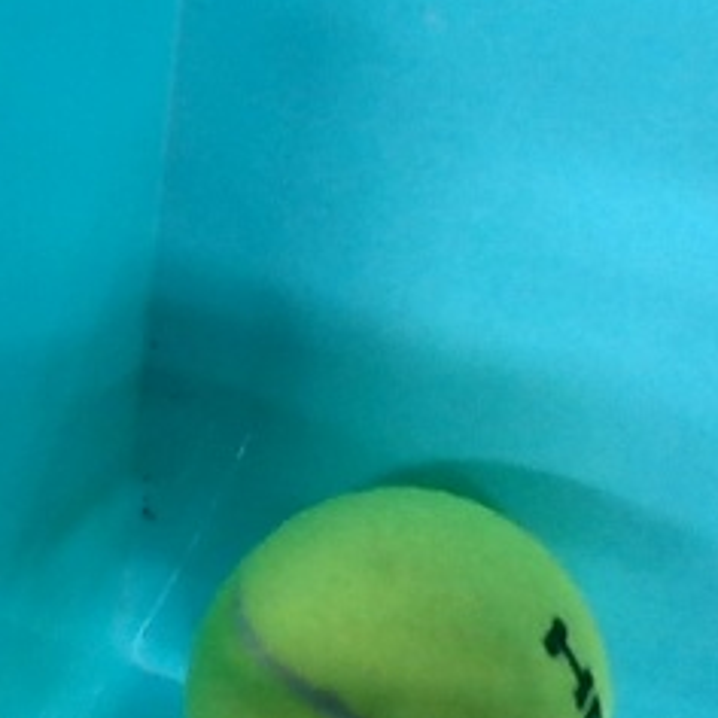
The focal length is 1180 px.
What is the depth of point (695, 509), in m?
0.20
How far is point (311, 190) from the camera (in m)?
0.18
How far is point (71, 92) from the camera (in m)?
0.15
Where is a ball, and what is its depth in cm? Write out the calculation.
Position in the image: (397, 683)
Edges: (187, 711), (609, 711)
Size in pixels = 609 - 187 = 422 px
True size ≈ 6.3 cm
Depth = focal length · true size / size in pixels = 1180 · 6.3 / 422 = 17.6 cm
